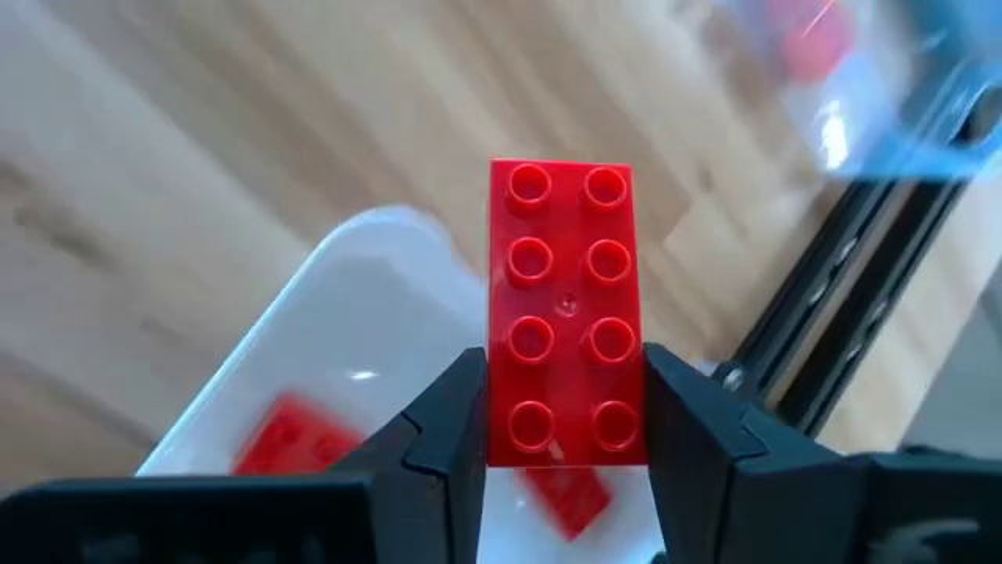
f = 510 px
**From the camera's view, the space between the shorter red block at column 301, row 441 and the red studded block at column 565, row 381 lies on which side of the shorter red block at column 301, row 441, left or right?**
Right

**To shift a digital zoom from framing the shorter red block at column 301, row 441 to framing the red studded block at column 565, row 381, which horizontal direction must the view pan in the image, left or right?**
Right

